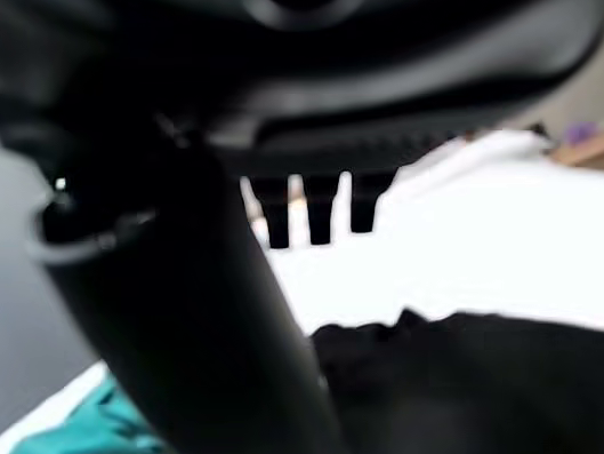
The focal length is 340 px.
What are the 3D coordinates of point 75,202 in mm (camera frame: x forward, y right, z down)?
(68, -43, -5)

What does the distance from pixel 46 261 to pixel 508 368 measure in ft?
0.757

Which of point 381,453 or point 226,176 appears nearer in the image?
point 226,176

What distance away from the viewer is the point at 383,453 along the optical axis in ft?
0.622

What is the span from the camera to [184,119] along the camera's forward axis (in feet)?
0.202

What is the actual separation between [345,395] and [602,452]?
0.482 ft

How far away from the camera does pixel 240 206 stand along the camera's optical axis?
0.077 meters

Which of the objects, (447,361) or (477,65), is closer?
(477,65)

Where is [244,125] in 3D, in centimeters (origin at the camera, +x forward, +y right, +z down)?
(6.3, -1.0, -1.8)

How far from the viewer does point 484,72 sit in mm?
59

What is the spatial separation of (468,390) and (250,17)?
0.223 m

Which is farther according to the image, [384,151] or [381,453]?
[381,453]

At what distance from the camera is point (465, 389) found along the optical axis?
200mm

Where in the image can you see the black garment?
(504, 393)

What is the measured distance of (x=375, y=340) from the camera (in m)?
0.282

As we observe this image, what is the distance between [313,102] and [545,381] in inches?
8.08

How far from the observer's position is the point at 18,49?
5.2 centimetres

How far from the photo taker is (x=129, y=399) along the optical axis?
8.1 centimetres
